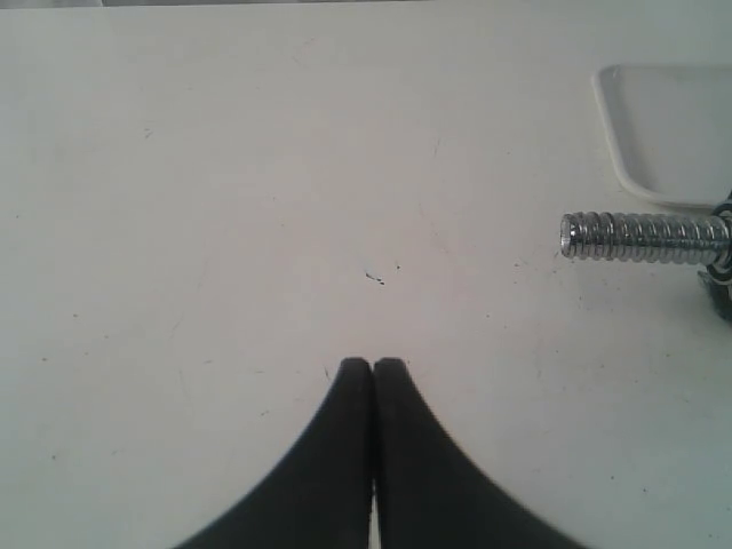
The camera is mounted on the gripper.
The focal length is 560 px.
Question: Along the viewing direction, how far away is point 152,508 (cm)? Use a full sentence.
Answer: Seen from the camera, point 152,508 lies at a depth of 22.3 cm.

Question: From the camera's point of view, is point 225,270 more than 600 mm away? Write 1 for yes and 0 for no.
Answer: 0

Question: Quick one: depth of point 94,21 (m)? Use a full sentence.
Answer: Point 94,21 is at a depth of 0.637 m.

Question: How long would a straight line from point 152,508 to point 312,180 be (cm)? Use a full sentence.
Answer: The direct distance between point 152,508 and point 312,180 works out to 22.9 cm.

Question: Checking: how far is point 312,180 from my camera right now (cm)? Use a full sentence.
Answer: From where the picture was taken, point 312,180 is about 39.1 cm away.

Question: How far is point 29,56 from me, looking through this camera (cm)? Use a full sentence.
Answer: Point 29,56 appears at a camera distance of 57.5 cm.

